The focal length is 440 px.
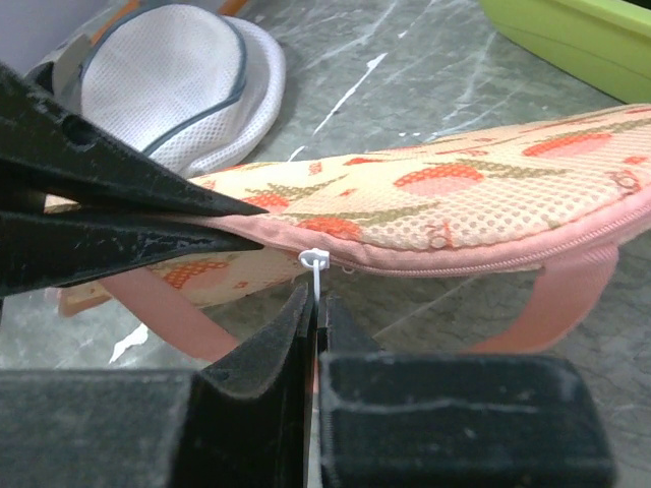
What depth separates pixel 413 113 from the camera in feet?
1.091

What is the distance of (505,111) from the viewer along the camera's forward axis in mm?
302

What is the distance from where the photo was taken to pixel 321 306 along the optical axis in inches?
4.75

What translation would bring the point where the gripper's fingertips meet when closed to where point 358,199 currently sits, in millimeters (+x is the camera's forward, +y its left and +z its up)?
(2, -13, 33)

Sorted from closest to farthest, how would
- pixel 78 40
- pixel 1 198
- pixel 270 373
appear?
pixel 270 373
pixel 1 198
pixel 78 40

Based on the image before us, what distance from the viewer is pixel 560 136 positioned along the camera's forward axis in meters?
0.150

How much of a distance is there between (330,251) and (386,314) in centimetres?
13.2

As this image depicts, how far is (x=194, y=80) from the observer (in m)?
0.388

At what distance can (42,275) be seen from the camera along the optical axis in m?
0.104

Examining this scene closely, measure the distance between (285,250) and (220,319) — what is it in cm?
17.0

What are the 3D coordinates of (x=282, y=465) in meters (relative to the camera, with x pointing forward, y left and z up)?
(0.062, 0.006, -0.031)

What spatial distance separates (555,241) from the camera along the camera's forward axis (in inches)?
4.74

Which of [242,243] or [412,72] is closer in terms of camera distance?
[242,243]

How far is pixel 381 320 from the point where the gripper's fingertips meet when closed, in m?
0.119

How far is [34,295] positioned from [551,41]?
44.4cm

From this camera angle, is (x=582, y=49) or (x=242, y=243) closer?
(x=242, y=243)

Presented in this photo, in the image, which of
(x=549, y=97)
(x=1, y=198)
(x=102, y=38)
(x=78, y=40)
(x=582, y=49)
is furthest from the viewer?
(x=78, y=40)

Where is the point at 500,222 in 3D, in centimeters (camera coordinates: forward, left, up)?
(12.4, -5.0, 0.6)

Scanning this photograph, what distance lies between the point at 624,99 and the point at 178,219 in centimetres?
27.6

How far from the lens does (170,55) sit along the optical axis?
0.400 m

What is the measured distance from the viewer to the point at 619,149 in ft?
0.438

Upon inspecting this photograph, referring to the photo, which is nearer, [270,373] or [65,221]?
[270,373]

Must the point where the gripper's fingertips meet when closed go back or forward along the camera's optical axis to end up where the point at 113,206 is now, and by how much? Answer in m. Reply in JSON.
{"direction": "back", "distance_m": 0.021}

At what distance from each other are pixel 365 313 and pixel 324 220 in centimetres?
13.3

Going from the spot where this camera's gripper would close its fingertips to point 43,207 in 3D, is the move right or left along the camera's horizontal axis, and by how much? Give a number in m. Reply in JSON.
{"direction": "left", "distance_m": 0.073}

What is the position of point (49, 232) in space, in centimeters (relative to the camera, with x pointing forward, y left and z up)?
(10.5, 6.5, 0.3)

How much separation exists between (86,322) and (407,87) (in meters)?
0.310
